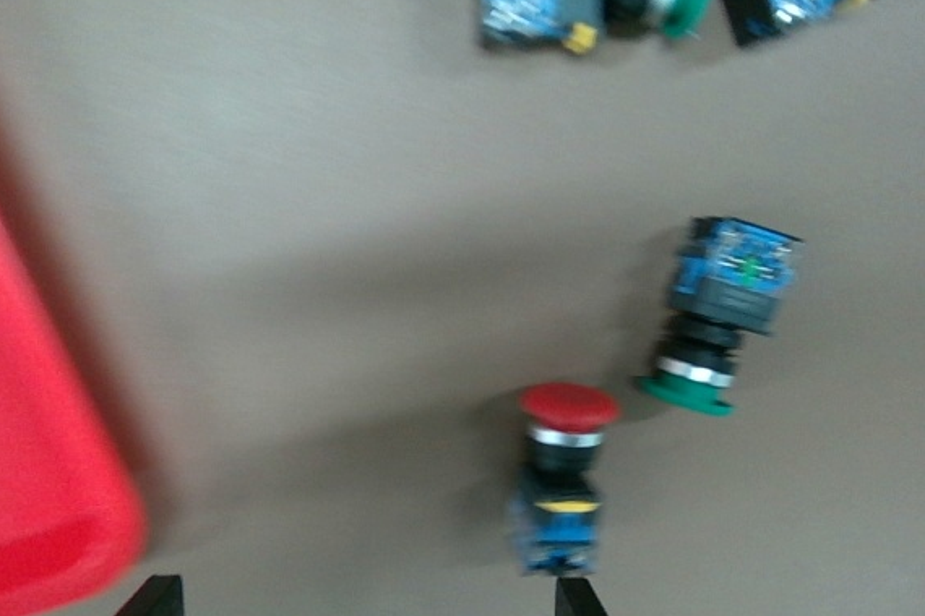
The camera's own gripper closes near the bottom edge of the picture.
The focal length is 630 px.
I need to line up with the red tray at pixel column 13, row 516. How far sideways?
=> 162 mm left.
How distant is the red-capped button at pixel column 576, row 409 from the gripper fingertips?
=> approx 126 mm
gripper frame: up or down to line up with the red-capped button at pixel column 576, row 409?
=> Shift up.
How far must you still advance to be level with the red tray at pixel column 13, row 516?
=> Looks like 104 mm.
